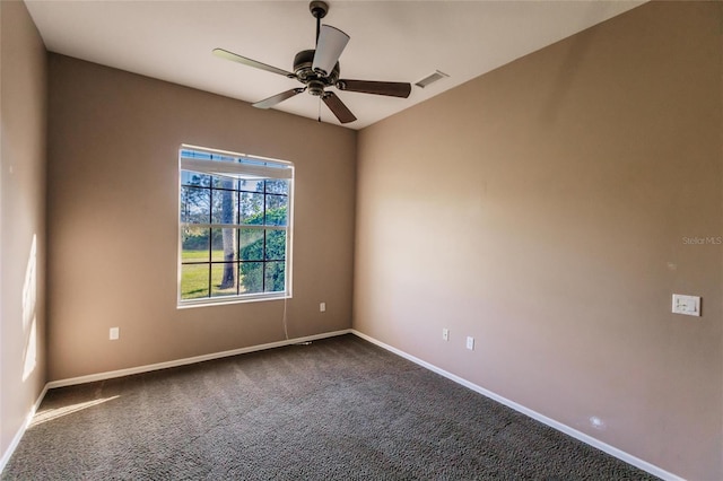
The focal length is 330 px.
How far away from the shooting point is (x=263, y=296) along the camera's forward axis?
4.05 m

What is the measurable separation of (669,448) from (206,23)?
4085 millimetres

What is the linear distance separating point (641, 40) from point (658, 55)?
16 cm

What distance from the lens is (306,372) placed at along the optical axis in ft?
11.1

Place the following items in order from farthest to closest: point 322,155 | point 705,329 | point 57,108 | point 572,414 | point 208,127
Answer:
point 322,155 > point 208,127 > point 57,108 > point 572,414 > point 705,329

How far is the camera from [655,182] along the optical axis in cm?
204

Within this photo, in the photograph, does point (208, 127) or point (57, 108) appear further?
point (208, 127)

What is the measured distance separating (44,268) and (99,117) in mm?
1395

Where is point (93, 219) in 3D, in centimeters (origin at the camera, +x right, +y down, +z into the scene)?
(-243, -19, 300)

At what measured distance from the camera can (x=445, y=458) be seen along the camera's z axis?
2.11 metres

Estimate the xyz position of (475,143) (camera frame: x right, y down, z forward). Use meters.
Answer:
(1.06, -0.90, 3.10)

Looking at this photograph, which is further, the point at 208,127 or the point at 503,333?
the point at 208,127

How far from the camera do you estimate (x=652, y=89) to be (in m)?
2.05

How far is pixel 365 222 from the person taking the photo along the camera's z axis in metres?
4.54

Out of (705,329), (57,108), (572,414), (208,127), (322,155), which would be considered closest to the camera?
(705,329)

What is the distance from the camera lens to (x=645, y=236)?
2080mm

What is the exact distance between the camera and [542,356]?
259 centimetres

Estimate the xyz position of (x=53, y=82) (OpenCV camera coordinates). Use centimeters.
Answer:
(-263, -134, 282)

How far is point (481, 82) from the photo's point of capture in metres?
3.03

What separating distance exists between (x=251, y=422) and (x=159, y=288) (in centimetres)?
174

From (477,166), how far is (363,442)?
8.09 ft

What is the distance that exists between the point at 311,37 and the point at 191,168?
1873 millimetres
